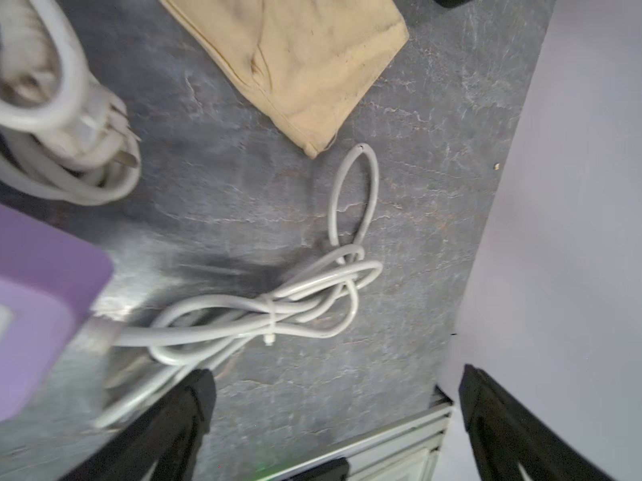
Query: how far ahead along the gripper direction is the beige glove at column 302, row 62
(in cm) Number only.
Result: 14.8
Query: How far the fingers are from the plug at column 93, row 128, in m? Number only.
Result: 0.136
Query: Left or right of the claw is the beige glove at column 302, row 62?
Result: left
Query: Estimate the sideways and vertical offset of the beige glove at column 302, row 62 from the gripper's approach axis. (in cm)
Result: left: 2.3 and up: 10.4
